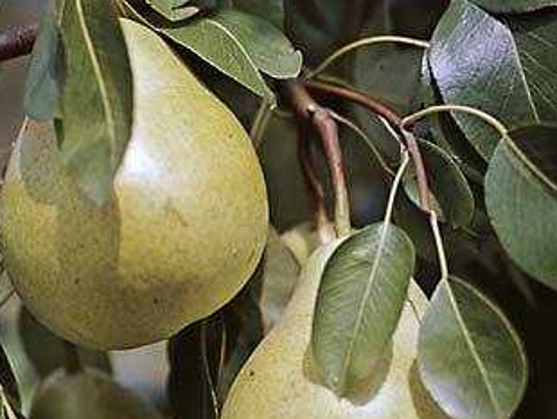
- Along the viewing direction, how far away is the thin stem near x=365, y=44? No need to be exact.
- around 25 in
